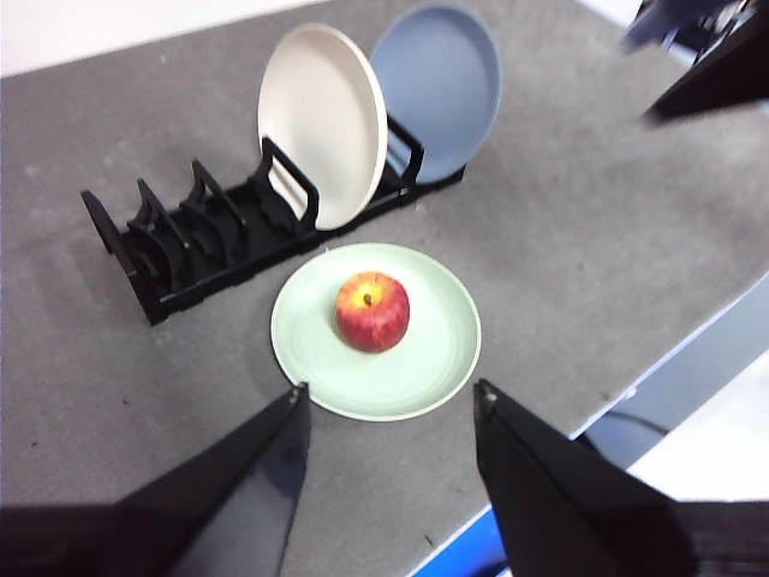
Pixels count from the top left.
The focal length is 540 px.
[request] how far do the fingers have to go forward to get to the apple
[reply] In the pointing direction, the distance still to close between the jaws and the apple is 0.329 m.
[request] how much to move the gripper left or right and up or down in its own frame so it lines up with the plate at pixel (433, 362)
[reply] The alignment correction needed for the plate at pixel (433, 362) in gripper coordinates is 0.038 m to the right and 0.178 m down.
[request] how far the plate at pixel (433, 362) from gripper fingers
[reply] Distance from the claw tips to the plate is estimated at 0.395 m.
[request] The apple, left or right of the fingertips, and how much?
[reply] The arm's lateral step to align the jaws with the apple is 0.020 m to the left.
